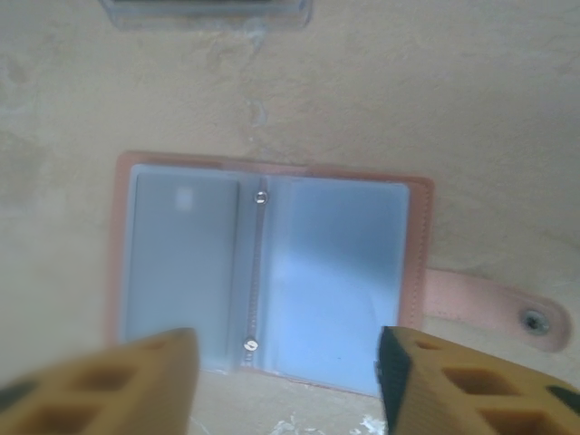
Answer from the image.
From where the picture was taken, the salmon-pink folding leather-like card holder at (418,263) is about 16.3 centimeters away.
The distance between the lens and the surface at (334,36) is 17.0 centimeters.
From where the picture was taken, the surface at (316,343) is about 17.0 centimeters away.
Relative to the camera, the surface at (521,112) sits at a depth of 15.7 centimeters.
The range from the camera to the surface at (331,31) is 17.1 centimeters.
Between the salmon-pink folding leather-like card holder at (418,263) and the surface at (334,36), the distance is 11.4 centimeters.
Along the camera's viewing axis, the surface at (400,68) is 16.6 centimeters out.
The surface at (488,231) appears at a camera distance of 16.1 centimeters.
